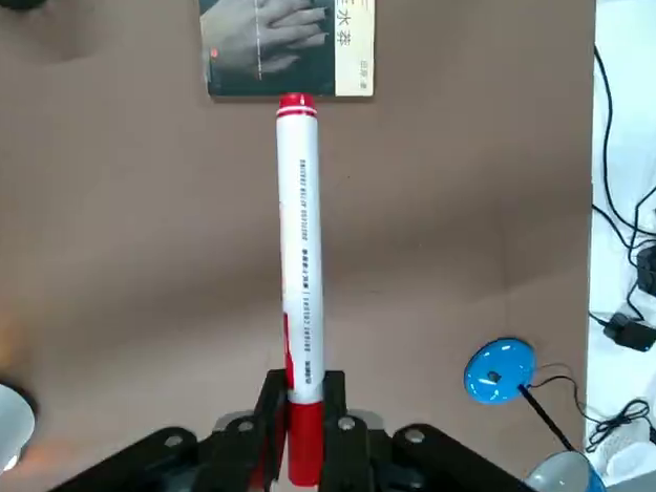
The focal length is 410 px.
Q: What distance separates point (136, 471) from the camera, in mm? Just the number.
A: 91
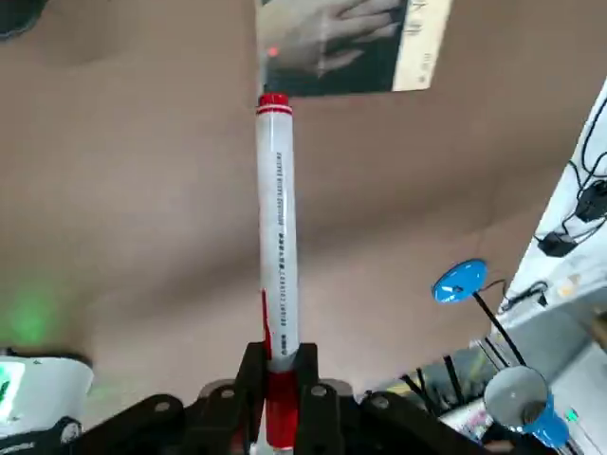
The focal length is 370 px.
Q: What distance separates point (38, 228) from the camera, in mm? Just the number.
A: 425
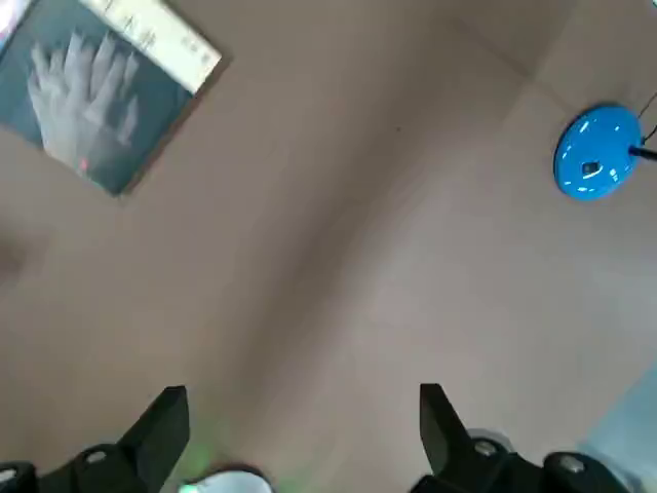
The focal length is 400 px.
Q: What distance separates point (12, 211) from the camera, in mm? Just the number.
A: 478
